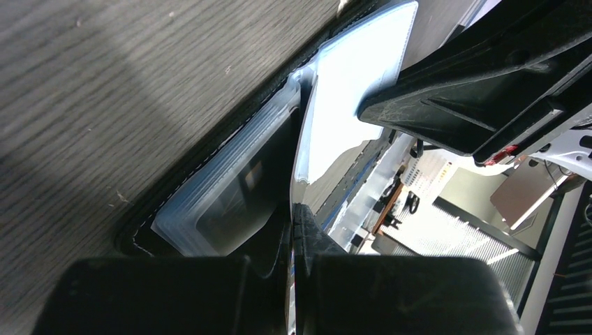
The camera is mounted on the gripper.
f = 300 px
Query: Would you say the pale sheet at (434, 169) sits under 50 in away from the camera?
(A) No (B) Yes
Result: B
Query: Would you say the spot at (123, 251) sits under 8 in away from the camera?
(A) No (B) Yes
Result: B
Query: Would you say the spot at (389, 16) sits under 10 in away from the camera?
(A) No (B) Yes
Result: B
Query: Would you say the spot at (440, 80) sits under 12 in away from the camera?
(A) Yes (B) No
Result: A
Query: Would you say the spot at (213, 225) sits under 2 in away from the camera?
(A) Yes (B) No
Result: B
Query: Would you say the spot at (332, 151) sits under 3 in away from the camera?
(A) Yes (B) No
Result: B
